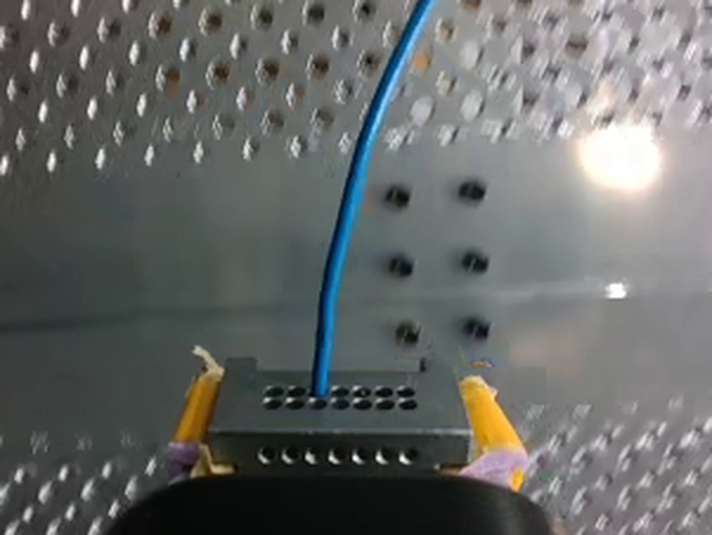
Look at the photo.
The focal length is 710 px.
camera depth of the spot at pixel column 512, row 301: 30.3 cm
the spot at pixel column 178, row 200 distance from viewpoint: 29.2 cm
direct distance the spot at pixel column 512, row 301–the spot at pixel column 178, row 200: 14.6 cm
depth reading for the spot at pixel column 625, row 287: 30.3 cm
